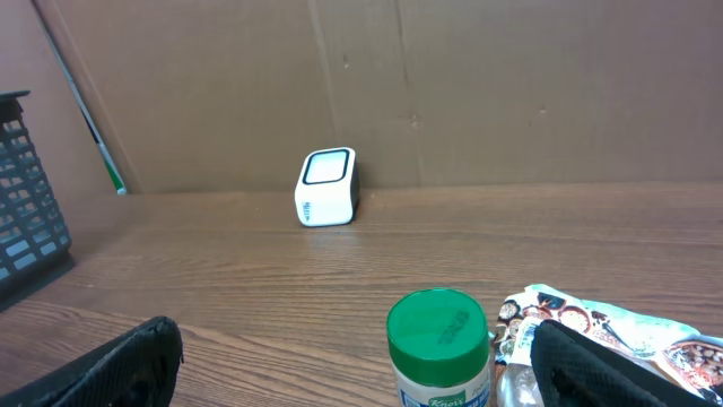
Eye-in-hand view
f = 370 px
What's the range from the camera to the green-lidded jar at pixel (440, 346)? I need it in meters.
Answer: 0.219
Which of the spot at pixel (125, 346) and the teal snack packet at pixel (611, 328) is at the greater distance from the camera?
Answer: teal snack packet at pixel (611, 328)
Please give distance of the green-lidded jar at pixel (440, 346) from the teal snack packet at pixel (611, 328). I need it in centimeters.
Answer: 12.5
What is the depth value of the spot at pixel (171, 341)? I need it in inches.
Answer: 3.6
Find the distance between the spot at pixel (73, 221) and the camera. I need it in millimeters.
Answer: 842
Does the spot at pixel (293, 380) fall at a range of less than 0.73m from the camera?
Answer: Yes
